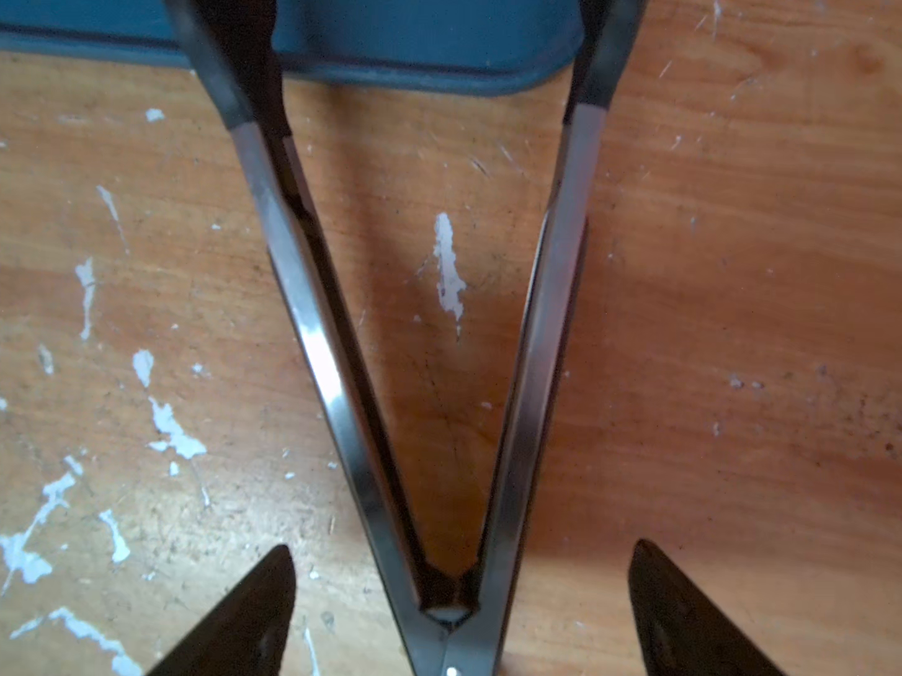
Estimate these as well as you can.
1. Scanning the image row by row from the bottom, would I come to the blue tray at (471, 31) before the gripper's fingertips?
no
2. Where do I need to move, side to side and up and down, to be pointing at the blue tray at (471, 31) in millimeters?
right 1 and up 105
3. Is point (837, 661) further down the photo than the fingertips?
yes
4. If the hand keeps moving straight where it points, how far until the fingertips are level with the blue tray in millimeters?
78
